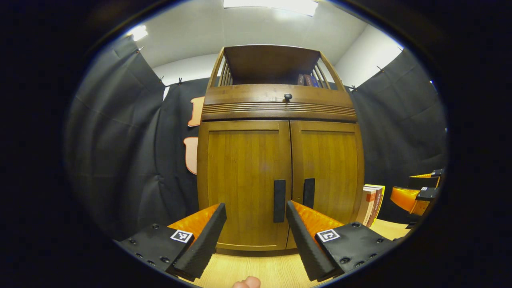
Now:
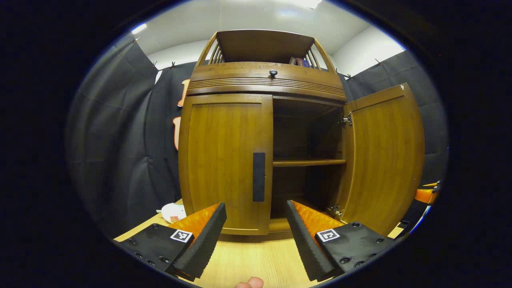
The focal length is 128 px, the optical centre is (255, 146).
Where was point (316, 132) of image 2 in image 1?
hidden
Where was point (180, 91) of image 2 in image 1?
[189, 110]
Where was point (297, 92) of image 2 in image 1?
[312, 116]
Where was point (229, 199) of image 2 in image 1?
[249, 220]
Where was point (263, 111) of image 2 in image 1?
[281, 138]
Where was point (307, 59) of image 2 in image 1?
[314, 74]
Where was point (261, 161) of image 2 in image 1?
[281, 188]
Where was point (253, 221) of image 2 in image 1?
[272, 239]
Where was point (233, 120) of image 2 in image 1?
[252, 148]
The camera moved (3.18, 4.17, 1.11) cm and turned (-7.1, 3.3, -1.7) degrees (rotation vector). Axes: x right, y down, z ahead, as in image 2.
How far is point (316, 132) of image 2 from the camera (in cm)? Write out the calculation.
In image 1: hidden, so can't triangulate
Estimated depth ≈ 58.1 cm
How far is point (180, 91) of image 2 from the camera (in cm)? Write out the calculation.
In image 1: (189, 110)
Lens distortion: too large to triangulate
Estimated depth ≈ 80.1 cm
